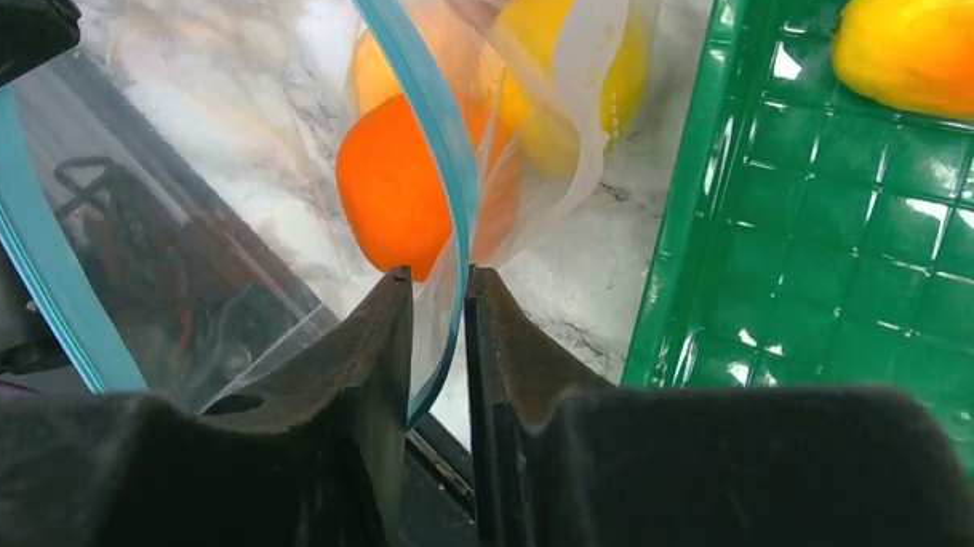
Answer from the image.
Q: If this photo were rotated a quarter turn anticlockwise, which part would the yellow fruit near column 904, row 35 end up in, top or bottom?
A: top
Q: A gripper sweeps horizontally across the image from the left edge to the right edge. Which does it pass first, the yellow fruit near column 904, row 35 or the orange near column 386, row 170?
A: the orange
